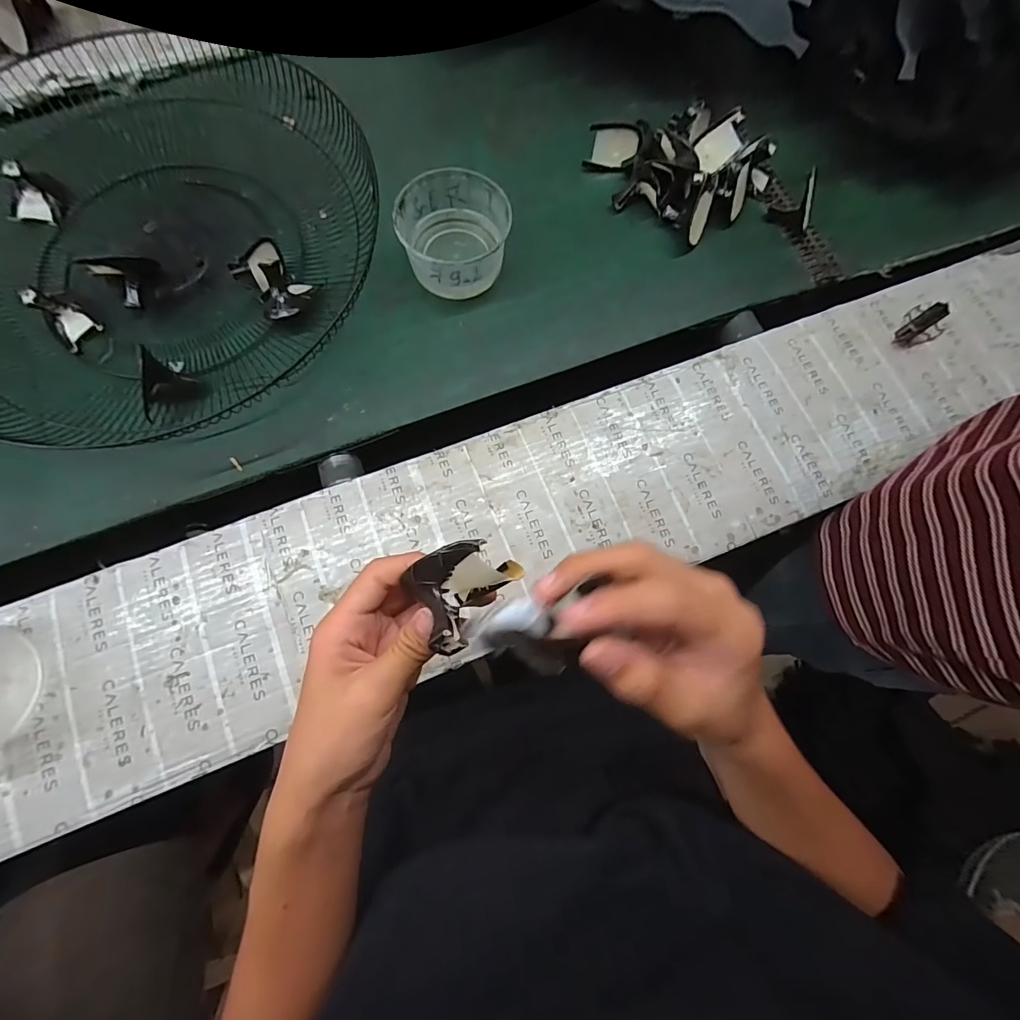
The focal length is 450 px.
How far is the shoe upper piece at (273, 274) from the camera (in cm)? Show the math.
Opposite edges: (246, 251), (301, 312)
Physical size: about 8.5 cm
Apparent size = sqrt((301 - 246)^2 + (312 - 251)^2) = 82 px
Depth = focal length * physical size / apparent size = 450 * 8.5 / 82 = 46.6 cm
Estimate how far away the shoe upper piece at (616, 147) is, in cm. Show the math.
Opposite edges: (583, 168), (641, 128)
Physical size: about 8.3 cm
Apparent size = sqrt((641 - 583)^2 + (168 - 128)^2) = 70 px
Depth = focal length * physical size / apparent size = 450 * 8.3 / 70 = 53.4 cm
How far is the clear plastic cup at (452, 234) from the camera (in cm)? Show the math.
Opposite edges: (452, 167), (452, 300)
Physical size: about 14.3 cm
Apparent size = 300 - 167 = 133 px
Depth = focal length * physical size / apparent size = 450 * 14.3 / 133 = 48.4 cm
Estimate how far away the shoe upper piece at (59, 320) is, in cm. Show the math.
Opposite edges: (19, 291), (81, 352)
Physical size: about 8.7 cm
Apparent size = sqrt((81 - 19)^2 + (352 - 291)^2) = 87 px
Depth = focal length * physical size / apparent size = 450 * 8.7 / 87 = 45.0 cm
